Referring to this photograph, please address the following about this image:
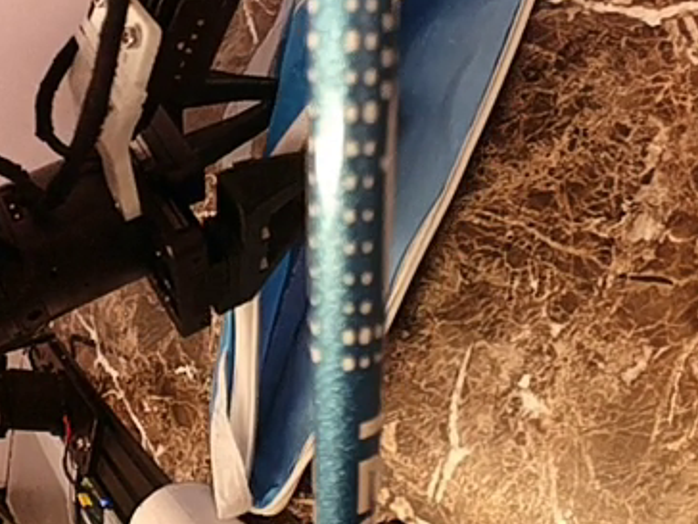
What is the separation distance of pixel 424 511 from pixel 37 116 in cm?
22.8

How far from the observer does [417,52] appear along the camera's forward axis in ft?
0.979

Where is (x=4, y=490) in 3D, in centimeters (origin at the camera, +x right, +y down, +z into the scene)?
(-47.7, 32.6, 79.8)

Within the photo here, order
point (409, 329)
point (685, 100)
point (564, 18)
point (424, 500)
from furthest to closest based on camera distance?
point (409, 329) → point (424, 500) → point (564, 18) → point (685, 100)

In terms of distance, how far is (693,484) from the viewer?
19.5 centimetres

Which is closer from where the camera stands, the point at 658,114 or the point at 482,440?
the point at 658,114

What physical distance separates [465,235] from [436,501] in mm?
119

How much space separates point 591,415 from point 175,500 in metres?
0.234

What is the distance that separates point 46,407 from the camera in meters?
0.583

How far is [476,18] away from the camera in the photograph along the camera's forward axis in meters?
0.278

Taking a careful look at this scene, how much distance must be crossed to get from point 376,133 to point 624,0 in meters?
0.233

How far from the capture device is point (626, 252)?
0.228 m

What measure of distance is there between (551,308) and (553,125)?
0.075 m

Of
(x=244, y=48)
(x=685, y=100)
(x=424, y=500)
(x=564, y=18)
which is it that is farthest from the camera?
(x=244, y=48)

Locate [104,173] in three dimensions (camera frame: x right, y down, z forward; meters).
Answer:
(-0.088, -0.031, 0.223)

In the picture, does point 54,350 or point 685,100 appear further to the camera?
point 54,350

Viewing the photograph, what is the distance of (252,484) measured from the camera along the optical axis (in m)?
0.321

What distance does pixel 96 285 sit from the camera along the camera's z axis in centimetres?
23.1

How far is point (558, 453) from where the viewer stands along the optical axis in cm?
23.6

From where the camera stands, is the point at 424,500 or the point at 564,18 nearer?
the point at 564,18

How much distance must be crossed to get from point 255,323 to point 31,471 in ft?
1.841

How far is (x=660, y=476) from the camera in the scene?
204mm

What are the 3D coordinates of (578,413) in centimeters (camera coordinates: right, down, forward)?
(8.6, 5.8, 23.3)
